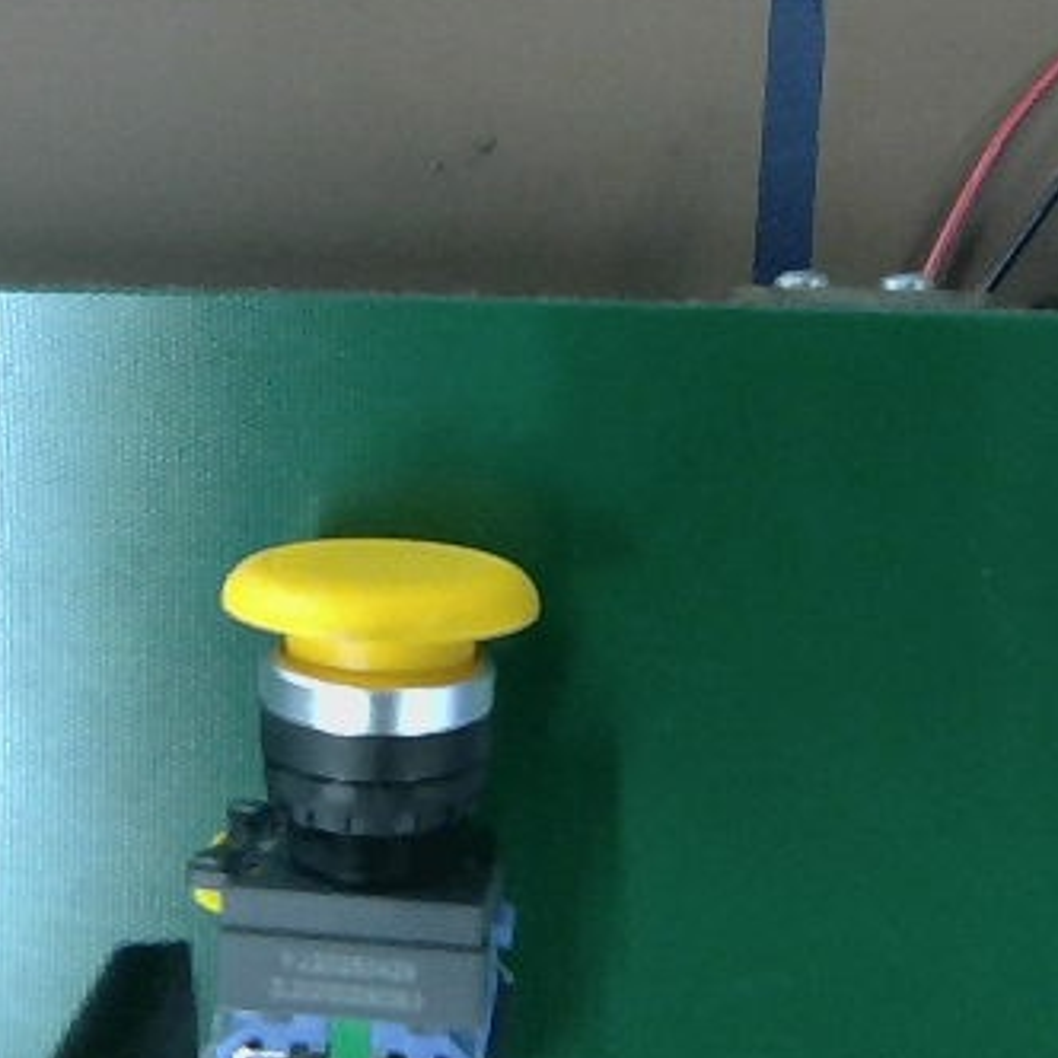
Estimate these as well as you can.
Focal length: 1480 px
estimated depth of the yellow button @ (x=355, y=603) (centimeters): 18.2
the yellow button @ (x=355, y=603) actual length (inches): 1.6
